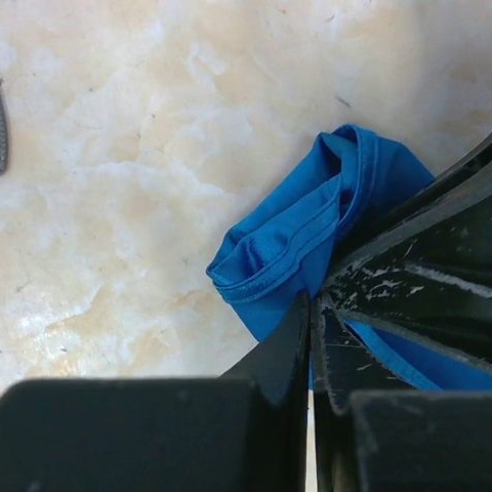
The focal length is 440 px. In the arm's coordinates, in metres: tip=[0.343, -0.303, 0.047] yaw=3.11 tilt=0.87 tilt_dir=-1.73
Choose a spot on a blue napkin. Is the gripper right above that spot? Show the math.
Blue napkin: at (358, 174)
Where the gripper would land: (301, 293)
Error right in the picture ≈ 0.016 m
Error up in the picture ≈ 0.045 m
Picture right, in the arm's axes = (cos(yaw), sin(yaw)) = (cos(3.11), sin(3.11)) = (-1.000, 0.032)
Picture up, in the arm's axes = (-sin(yaw), cos(yaw)) = (-0.032, -1.000)
Move = error right × picture right + error up × picture up = 0.016 × (-1.000, 0.032) + 0.045 × (-0.032, -1.000) = (-0.017, -0.044) m
Goal = tip + move = (0.343, -0.303) + (-0.017, -0.044) = (0.326, -0.347) m
Distance to move = √((-0.017)² + (-0.044)²) = 0.047 m
Lined up (within 0.02 m)? 0.047 ≥ 0.02, so no
